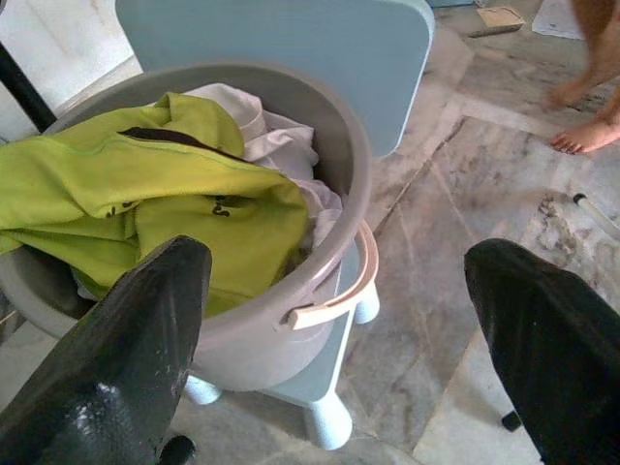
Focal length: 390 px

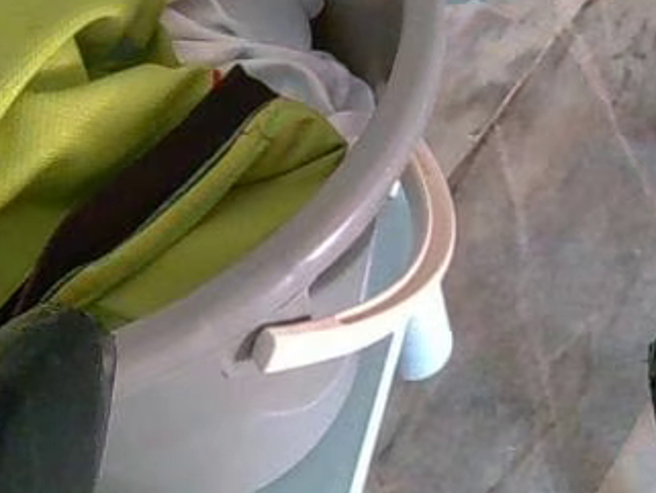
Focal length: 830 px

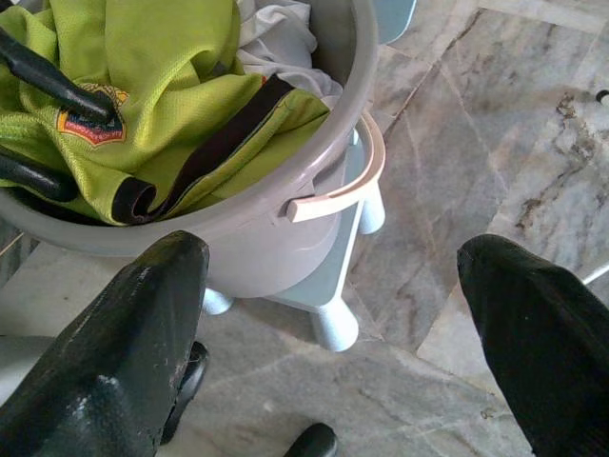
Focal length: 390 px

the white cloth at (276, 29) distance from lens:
0.342 meters
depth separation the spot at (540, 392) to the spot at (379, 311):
0.687 meters
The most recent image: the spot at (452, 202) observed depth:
0.834 meters
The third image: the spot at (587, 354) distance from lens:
0.060 meters
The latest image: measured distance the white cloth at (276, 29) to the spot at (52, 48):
0.176 meters
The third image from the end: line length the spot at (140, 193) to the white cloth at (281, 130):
0.161 meters
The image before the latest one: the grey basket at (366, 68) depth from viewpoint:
0.369 meters
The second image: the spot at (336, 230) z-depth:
0.245 meters
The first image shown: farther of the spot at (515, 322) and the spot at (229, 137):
The spot at (229, 137)
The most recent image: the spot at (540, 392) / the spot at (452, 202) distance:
0.817 meters
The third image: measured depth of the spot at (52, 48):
0.266 meters
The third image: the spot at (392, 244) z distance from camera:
0.812 meters
